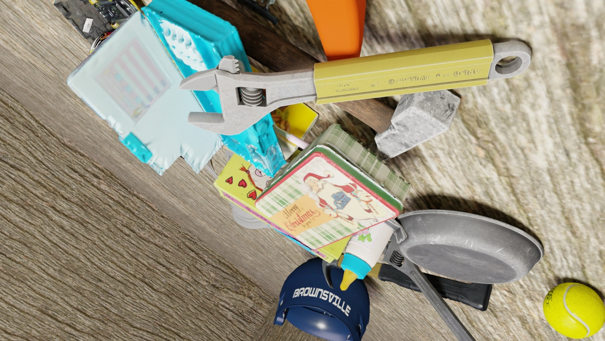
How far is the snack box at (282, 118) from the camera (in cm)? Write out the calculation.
Edge pixels: (172, 24), (300, 147)
Actual size across the line of sight ≈ 23.8 cm
Apparent size = √((300 - 172)² + (147 - 24)²) = 178 px
Focal length ≈ 430 px
Depth = focal length · actual size / apparent size = 430 · 23.8 / 178 = 57.5 cm
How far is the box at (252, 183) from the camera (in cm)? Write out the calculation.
Edge pixels: (222, 169), (341, 252)
Actual size across the line of sight ≈ 23.0 cm
Apparent size = √((341 - 222)² + (252 - 169)²) = 145 px
Depth = focal length · actual size / apparent size = 430 · 23.0 / 145 = 68.2 cm
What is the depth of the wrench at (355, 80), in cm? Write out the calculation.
Edge pixels: (188, 114), (528, 47)
Actual size across the line of sight ≈ 27.1 cm
Apparent size = √((528 - 188)² + (114 - 47)²) = 347 px
Depth = focal length · actual size / apparent size = 430 · 27.1 / 347 = 33.6 cm
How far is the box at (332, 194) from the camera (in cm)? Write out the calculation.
Edge pixels: (309, 144), (396, 217)
Actual size across the line of sight ≈ 13.6 cm
Apparent size = √((396 - 309)² + (217 - 144)²) = 114 px
Depth = focal length · actual size / apparent size = 430 · 13.6 / 114 = 51.3 cm
